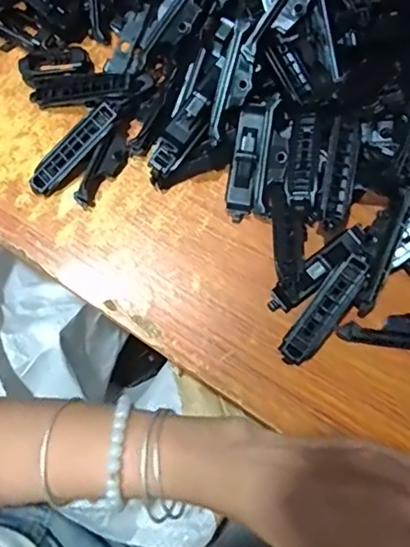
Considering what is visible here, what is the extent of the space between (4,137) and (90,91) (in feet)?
0.238

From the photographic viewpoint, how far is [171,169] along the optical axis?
0.344 m

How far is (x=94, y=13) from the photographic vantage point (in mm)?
358

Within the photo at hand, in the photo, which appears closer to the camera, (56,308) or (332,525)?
(332,525)

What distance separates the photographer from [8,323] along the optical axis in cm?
48.7

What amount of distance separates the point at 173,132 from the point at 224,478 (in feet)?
0.685

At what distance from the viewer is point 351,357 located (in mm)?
349

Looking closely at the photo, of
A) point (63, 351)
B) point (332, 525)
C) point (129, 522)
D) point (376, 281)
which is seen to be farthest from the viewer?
point (63, 351)

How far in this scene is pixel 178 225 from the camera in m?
0.358

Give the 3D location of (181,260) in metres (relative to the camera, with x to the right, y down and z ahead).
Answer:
(-0.016, -0.010, 0.353)

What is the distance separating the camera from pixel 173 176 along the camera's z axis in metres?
0.351

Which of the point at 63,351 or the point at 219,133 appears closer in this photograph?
the point at 219,133

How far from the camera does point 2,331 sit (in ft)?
1.555

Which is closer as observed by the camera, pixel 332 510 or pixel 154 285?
pixel 332 510

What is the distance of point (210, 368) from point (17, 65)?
258 millimetres

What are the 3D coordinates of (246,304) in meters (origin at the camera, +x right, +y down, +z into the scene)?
(0.026, 0.019, 0.350)

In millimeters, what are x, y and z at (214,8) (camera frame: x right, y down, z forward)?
(7, -184, 345)

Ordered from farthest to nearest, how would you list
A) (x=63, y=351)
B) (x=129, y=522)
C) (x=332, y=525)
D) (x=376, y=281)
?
(x=63, y=351)
(x=129, y=522)
(x=376, y=281)
(x=332, y=525)

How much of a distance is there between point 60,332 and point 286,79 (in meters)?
0.302

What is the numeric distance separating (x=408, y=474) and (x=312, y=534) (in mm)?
58

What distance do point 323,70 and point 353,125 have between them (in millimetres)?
40

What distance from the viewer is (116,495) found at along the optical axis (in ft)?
0.997

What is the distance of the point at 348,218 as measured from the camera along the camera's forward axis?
365 millimetres
